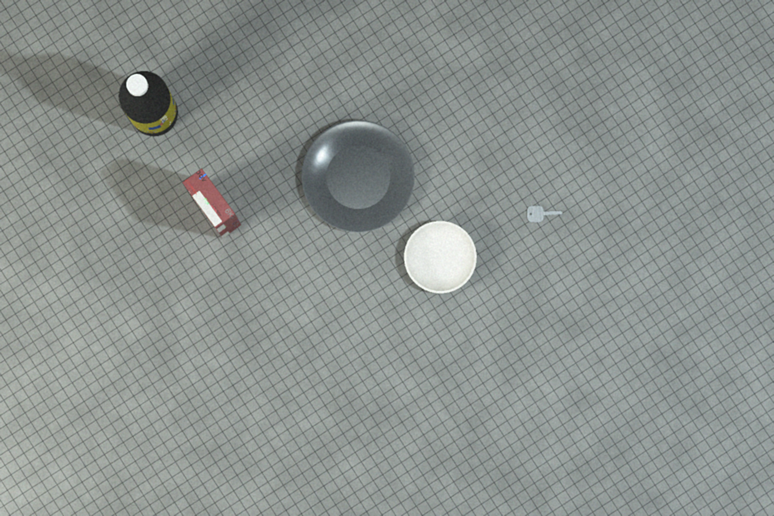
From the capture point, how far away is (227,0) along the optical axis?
4.185 meters

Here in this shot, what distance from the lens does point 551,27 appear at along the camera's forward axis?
13.722 feet

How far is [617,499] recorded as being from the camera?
162.23 inches

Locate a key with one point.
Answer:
(538,214)

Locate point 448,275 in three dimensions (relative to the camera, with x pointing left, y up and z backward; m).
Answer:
(-0.097, -0.027, -4.145)

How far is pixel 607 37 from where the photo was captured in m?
4.182

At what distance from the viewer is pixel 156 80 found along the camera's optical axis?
396.7cm

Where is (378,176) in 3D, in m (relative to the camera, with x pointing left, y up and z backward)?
(0.013, 0.129, -4.158)

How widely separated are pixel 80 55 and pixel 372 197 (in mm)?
517

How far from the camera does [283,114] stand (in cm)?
417.0

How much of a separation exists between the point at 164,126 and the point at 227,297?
0.285 m

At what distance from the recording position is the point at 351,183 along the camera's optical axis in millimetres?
4157

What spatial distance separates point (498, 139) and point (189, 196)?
498mm

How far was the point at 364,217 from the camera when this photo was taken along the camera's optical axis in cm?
414.6

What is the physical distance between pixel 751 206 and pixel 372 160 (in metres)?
0.603

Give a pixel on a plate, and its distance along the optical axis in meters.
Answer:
(358,176), 4.158 meters
